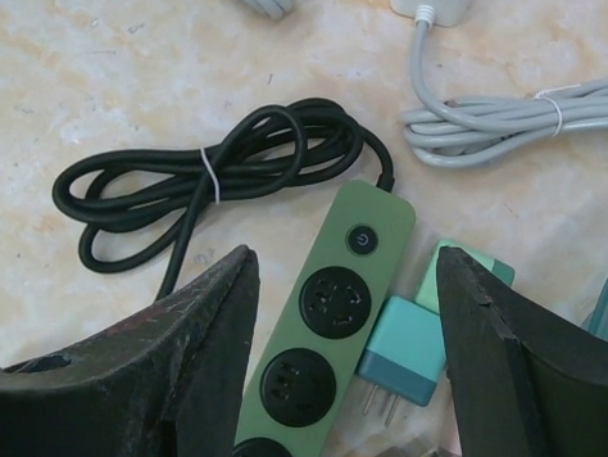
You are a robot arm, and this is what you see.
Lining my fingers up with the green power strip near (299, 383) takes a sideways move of 2.8 centimetres left.
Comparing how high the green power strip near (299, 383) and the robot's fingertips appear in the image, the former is lower.
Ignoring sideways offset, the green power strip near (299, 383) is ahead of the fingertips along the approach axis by 1.9 centimetres.
